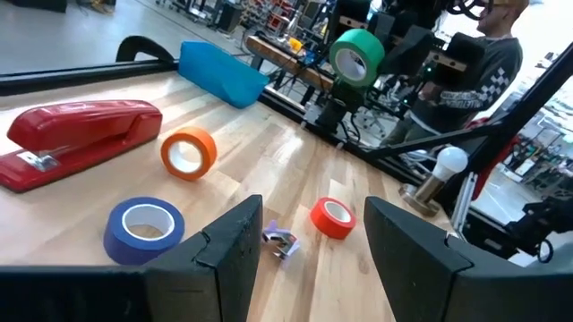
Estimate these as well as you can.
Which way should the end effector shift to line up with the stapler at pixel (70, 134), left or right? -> Left, judging by the image.
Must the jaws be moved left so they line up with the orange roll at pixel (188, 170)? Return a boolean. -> True
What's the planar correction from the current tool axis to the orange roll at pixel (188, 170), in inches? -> The alignment correction needed for the orange roll at pixel (188, 170) in the gripper's frame is 5.3 inches to the left and 3.0 inches down.
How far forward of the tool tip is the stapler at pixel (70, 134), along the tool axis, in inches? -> 6.3 inches or so.
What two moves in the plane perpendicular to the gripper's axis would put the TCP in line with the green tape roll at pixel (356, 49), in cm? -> Move 6.2 centimetres to the right and 6.5 centimetres up.
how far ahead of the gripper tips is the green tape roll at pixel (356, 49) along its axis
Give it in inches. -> Approximately 9.3 inches.
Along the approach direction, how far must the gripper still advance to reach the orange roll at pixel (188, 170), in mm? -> Roughly 238 millimetres ahead of the tips.
